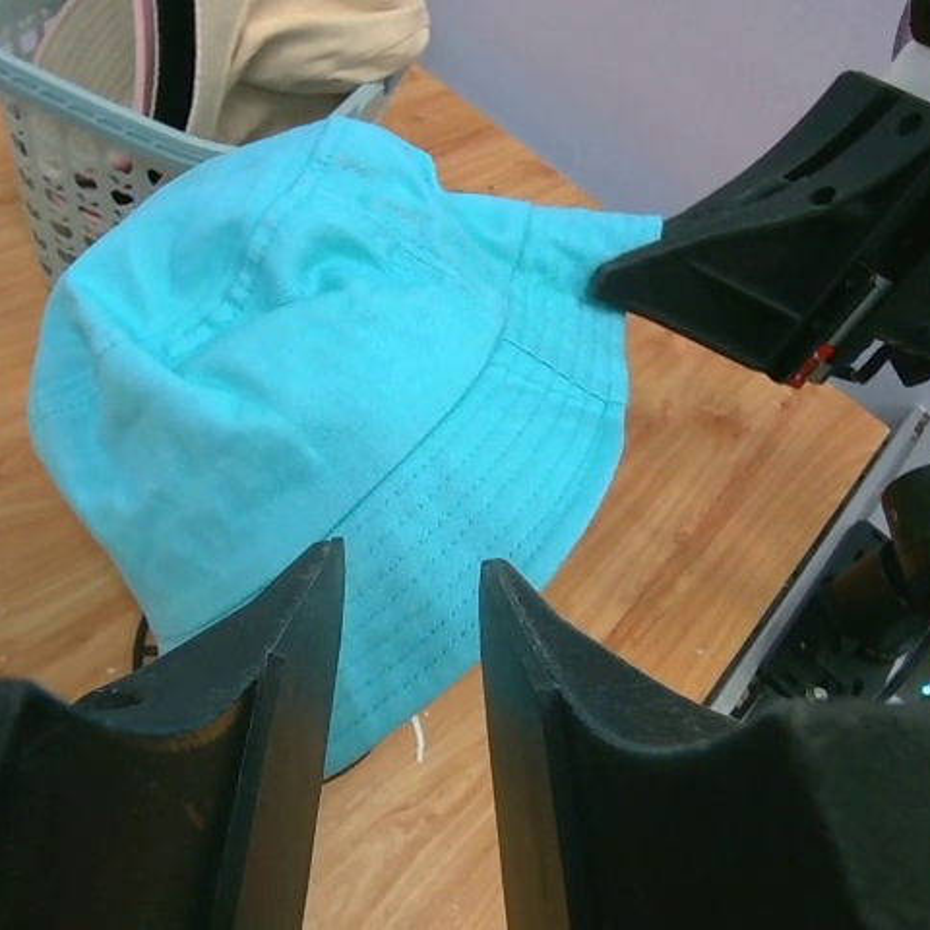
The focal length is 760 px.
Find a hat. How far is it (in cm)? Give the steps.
Pixel: (316, 343)
Edges: (122, 223), (570, 552)
Apparent size = √((570 − 122)² + (552 − 223)²) = 556 px
True size ≈ 16.4 cm
Depth = focal length × true size / apparent size = 760 × 16.4 / 556 = 22.4 cm
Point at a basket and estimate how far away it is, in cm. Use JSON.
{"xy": [93, 159], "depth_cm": 39.0}
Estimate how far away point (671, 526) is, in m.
0.550
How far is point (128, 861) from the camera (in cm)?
5.0
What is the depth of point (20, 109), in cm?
38.0
